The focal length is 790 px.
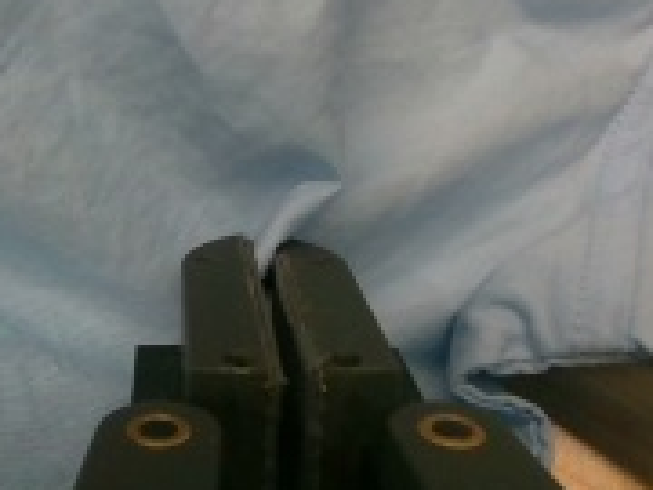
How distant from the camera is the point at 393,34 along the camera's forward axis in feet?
0.449

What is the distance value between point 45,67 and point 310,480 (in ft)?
0.220

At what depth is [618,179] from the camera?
0.131 meters

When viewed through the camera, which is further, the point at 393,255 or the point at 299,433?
the point at 393,255

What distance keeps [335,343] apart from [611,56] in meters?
0.088

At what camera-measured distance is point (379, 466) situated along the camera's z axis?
75 mm

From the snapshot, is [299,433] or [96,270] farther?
[96,270]

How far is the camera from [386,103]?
0.128 meters

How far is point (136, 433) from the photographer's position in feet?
0.224

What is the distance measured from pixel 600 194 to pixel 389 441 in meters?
0.071

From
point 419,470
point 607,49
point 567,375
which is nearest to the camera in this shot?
point 419,470

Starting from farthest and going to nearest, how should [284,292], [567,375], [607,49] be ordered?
[607,49], [567,375], [284,292]

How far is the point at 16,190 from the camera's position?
10.0cm

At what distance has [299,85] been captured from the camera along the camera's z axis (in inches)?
4.46

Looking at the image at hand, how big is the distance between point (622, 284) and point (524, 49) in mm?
45

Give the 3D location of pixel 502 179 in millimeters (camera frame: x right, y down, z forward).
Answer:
(26, -10, 125)

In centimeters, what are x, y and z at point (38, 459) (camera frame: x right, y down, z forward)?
(-3.4, 2.6, 8.9)

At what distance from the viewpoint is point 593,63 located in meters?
0.142

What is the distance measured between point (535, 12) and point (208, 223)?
74 mm

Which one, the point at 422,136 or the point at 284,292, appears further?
the point at 422,136

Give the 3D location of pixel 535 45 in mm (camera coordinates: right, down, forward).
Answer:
(34, -34, 141)

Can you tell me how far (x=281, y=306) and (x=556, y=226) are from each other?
0.050m

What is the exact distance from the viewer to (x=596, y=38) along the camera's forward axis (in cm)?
14.6
